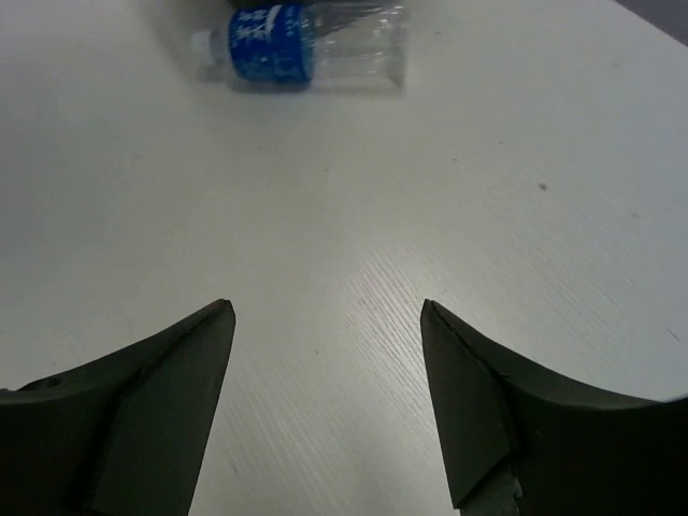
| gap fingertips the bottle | 38 centimeters |
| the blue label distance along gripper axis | 32 centimeters |
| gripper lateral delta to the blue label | 6 centimeters to the left |
